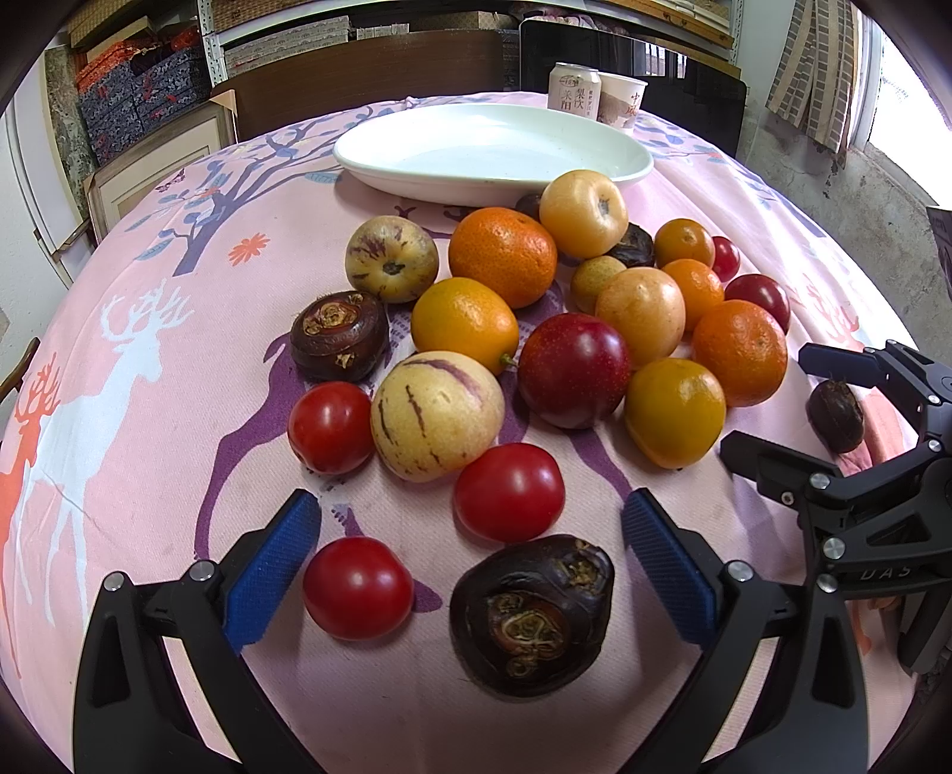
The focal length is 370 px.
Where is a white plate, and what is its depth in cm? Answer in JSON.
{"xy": [484, 154], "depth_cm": 27.4}
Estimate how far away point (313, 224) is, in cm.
21.4
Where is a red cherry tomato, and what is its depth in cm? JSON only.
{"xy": [507, 495], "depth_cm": 9.3}
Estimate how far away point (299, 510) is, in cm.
9.5
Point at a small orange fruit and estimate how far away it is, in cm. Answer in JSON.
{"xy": [500, 248], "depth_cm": 13.6}
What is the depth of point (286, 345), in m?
0.15
